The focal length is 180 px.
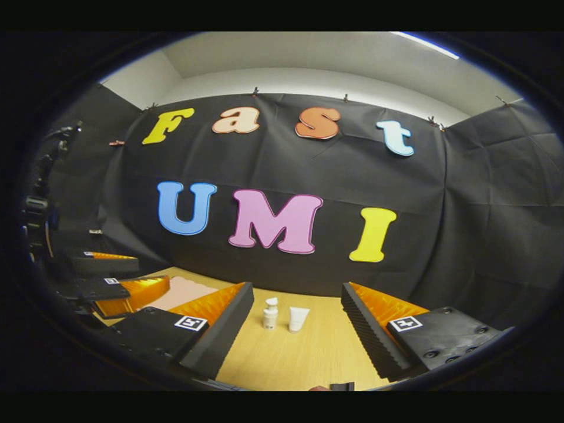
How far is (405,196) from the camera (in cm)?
62.4

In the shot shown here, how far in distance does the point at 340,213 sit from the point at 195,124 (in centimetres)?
86.9

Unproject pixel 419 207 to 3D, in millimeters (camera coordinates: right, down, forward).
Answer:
(609, -39, 615)

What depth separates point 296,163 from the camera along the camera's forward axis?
674 mm

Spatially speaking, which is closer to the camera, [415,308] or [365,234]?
[415,308]

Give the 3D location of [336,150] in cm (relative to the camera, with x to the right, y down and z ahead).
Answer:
(21.2, -28.4, 65.6)

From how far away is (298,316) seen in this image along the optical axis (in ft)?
1.432

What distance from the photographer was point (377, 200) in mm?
644

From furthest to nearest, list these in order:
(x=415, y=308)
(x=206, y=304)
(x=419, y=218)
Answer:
1. (x=419, y=218)
2. (x=206, y=304)
3. (x=415, y=308)

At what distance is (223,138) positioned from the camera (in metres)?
0.699

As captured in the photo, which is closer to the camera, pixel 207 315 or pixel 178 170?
pixel 207 315

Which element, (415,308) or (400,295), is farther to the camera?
(400,295)

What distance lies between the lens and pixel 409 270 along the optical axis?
0.633 metres

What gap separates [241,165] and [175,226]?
0.457m

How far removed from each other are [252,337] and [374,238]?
2.085 ft

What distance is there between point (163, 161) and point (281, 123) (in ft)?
2.117

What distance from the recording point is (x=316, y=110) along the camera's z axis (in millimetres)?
669

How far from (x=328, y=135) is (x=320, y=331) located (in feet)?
2.860

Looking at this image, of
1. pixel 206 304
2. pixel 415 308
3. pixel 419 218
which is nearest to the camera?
pixel 415 308

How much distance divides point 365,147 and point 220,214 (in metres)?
0.683

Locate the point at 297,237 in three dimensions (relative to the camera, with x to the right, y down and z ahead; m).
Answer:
(0.061, 0.113, 0.694)

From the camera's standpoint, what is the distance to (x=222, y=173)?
703 mm

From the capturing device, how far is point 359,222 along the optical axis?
2.161 ft
